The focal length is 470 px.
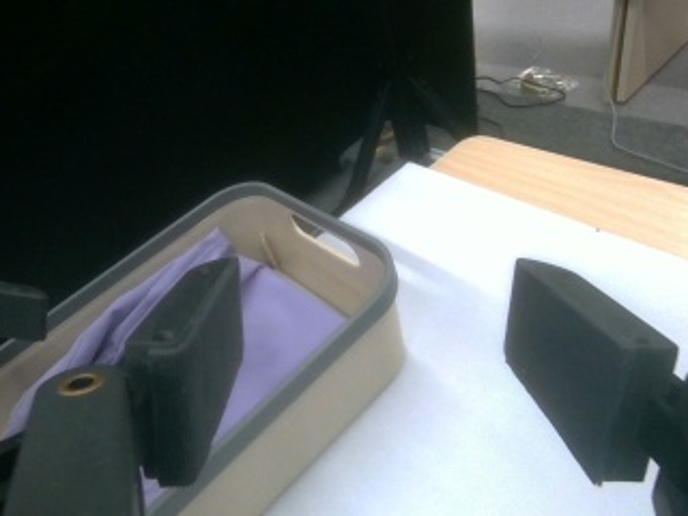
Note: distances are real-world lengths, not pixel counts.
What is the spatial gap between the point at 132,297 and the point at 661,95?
1766 mm

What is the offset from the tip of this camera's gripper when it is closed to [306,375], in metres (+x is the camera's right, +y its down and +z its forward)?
(-0.025, 0.054, 0.127)

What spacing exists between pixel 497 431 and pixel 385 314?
9.6 centimetres

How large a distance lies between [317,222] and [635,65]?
161.0 centimetres

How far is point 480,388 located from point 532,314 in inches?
8.93

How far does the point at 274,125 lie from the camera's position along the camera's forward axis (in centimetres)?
127.9

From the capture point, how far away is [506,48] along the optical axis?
6.717 ft

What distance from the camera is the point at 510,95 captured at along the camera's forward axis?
5.799 ft

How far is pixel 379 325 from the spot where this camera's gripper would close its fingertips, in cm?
16.4

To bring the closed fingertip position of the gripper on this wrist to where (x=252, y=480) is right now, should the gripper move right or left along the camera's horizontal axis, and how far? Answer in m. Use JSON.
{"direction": "left", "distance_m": 0.055}

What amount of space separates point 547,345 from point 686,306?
0.922 ft

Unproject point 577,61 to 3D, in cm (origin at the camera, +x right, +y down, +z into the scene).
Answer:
(89.8, -76.0, 181.5)

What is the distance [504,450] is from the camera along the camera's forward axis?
10.58 inches

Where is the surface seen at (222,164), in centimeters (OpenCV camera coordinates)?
(-32.1, -24.6, 122.3)

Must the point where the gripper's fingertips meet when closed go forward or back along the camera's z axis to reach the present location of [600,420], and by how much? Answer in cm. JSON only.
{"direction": "back", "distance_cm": 4.0}

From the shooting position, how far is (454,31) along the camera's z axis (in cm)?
121.7

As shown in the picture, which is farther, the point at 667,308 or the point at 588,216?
the point at 588,216

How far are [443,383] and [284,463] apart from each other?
0.113m

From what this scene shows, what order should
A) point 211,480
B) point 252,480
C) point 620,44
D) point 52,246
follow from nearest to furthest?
1. point 211,480
2. point 252,480
3. point 52,246
4. point 620,44

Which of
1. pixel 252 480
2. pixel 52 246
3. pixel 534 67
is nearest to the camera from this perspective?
pixel 252 480

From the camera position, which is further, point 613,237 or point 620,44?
point 620,44

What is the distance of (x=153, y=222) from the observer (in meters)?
1.165

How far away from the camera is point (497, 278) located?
356 millimetres

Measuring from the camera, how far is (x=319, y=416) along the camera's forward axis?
26.9cm

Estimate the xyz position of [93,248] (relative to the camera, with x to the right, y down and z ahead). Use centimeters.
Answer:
(-58.7, -2.3, 107.6)

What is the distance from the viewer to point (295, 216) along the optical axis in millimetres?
380

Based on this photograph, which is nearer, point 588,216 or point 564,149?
point 588,216
